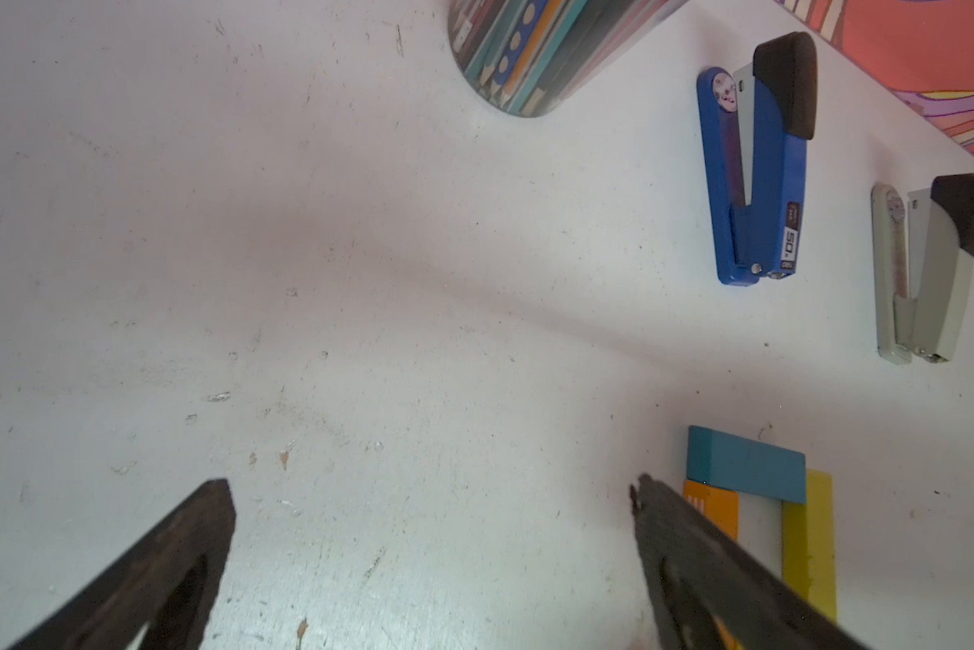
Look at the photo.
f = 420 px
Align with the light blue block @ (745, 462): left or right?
right
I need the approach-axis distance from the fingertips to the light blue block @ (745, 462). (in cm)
10.9
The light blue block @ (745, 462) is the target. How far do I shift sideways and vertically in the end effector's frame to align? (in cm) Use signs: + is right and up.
18.6, -11.8
